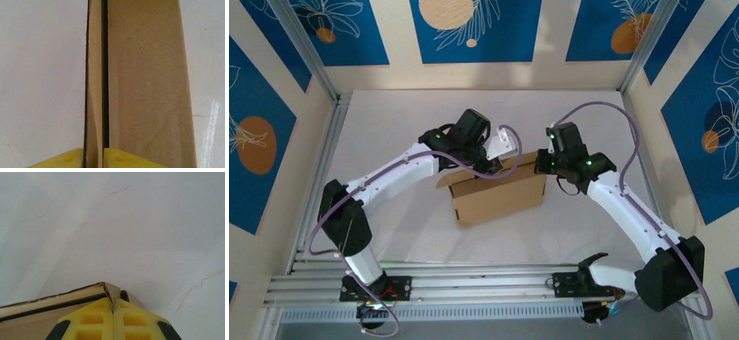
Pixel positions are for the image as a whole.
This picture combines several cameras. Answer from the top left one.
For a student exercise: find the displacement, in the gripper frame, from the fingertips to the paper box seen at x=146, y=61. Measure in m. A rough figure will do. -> Right 0.03 m, up 0.03 m, forward 0.06 m
